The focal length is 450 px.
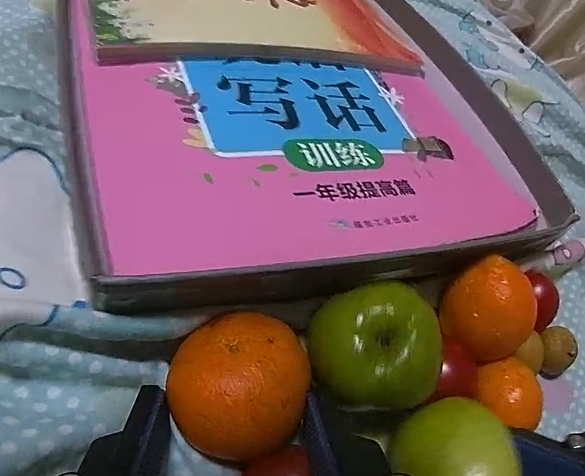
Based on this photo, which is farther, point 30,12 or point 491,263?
point 30,12

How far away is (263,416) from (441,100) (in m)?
0.241

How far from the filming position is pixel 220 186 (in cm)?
16.8

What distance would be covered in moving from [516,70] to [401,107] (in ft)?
0.758

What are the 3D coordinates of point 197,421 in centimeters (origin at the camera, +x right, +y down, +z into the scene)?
(-2.3, 4.4, 10.2)

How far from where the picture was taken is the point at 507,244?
0.170 meters

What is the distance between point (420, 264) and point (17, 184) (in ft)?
0.472

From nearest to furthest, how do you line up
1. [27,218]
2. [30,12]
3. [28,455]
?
[28,455] < [27,218] < [30,12]

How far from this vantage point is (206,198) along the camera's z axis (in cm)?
16.1

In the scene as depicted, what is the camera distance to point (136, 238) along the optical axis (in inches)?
5.54

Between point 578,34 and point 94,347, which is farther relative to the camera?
point 578,34

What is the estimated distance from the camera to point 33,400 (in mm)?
96

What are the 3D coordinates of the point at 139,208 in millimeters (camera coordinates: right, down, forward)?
(-52, -11, 148)

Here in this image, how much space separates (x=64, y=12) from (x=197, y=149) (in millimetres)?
93

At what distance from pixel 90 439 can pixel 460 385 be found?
0.408 feet

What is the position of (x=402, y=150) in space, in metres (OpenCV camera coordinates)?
(0.056, -0.045, 0.224)

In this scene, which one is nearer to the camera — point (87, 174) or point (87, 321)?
point (87, 321)

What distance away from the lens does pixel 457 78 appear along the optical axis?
0.871 ft

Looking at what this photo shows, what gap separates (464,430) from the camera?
0.377 ft

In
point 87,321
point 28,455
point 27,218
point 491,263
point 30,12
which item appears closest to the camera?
point 28,455

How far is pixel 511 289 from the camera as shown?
0.160 meters

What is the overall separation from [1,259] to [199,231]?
0.220 ft

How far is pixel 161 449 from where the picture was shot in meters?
0.099
